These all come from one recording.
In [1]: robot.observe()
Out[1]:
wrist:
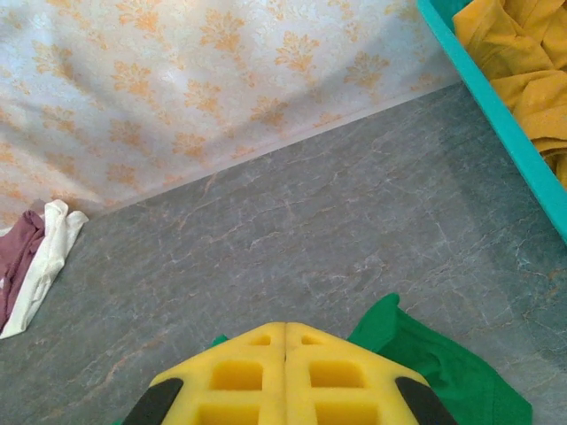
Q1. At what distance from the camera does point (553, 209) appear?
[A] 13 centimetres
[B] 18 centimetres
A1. [B]

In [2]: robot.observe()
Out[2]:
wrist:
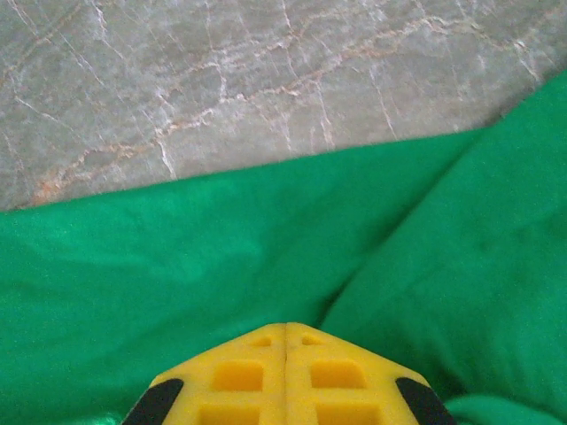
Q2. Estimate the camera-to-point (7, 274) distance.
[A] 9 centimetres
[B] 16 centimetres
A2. [B]

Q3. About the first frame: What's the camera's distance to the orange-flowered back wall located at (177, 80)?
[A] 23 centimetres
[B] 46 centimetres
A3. [B]

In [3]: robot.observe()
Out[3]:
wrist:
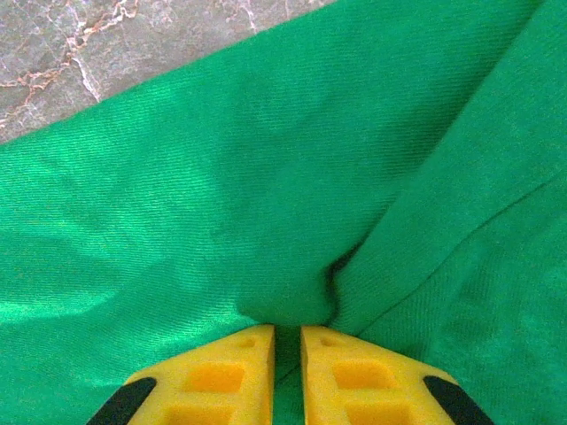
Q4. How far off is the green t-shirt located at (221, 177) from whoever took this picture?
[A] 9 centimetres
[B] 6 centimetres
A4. [A]

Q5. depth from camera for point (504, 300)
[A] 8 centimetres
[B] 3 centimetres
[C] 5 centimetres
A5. [A]

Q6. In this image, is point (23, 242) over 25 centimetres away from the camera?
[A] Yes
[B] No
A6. [B]

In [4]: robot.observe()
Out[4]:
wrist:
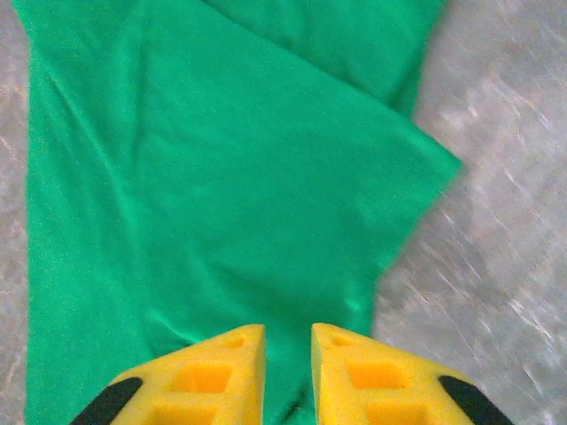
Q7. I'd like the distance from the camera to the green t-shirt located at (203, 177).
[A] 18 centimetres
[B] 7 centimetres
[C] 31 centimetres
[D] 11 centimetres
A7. [A]

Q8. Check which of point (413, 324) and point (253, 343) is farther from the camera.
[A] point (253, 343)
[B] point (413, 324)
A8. [B]

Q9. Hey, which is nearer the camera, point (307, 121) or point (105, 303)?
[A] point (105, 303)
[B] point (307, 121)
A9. [B]

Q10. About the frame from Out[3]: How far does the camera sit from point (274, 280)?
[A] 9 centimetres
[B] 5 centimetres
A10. [A]

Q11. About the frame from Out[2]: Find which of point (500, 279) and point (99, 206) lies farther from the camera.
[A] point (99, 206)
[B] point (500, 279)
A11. [A]

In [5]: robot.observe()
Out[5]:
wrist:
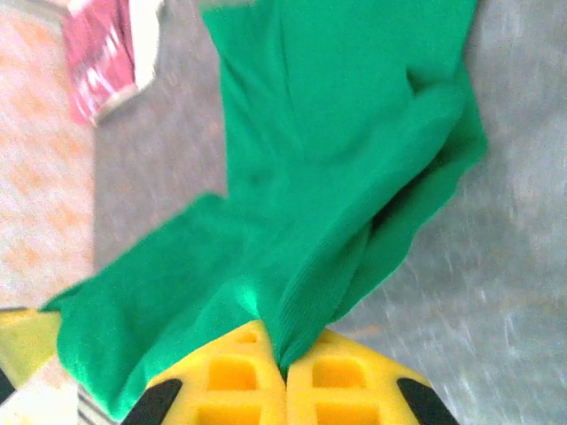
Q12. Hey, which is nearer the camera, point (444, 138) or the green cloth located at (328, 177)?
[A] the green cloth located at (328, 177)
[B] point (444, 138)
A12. [B]

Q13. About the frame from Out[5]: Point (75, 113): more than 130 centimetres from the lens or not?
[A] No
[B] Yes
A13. [A]

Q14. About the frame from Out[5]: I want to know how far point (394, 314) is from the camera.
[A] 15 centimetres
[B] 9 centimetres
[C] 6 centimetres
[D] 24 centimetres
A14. [D]

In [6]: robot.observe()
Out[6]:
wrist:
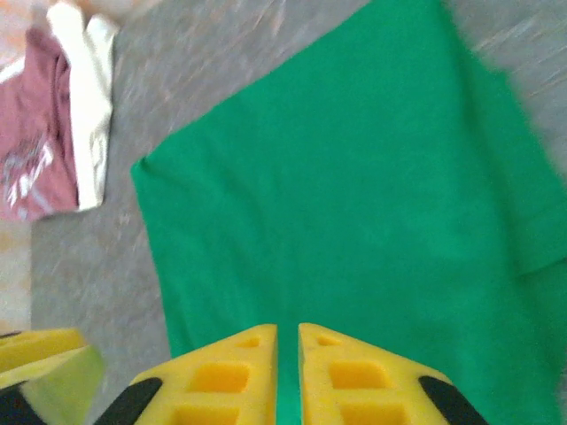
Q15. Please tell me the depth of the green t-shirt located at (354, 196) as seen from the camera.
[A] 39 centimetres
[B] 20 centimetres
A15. [B]

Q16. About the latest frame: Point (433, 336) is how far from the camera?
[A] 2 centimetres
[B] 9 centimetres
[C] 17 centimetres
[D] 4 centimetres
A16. [C]

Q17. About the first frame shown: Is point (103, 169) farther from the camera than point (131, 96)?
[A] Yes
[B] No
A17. [A]

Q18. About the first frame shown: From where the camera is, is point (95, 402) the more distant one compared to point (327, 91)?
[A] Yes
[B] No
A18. [B]

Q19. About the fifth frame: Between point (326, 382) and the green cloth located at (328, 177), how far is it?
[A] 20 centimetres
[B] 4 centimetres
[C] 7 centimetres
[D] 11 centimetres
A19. [A]

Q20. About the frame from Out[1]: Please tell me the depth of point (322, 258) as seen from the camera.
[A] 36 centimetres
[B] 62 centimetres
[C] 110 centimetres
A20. [A]

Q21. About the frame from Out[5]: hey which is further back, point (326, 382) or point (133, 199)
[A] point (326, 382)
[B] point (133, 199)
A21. [B]

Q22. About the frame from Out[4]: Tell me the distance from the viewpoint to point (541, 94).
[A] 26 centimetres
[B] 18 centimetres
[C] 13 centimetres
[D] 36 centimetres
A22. [C]

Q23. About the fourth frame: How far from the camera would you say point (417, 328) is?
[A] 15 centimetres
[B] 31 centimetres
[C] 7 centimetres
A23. [A]

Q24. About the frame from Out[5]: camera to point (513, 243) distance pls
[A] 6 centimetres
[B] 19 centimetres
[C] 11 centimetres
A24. [B]

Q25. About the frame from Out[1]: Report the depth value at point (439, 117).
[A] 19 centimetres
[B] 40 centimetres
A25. [B]

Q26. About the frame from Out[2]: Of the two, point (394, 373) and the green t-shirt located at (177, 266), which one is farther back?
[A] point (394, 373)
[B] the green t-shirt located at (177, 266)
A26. [B]

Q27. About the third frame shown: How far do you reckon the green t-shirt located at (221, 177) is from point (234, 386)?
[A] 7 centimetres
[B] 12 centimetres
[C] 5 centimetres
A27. [C]

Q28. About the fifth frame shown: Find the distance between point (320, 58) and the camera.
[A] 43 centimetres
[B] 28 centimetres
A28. [B]

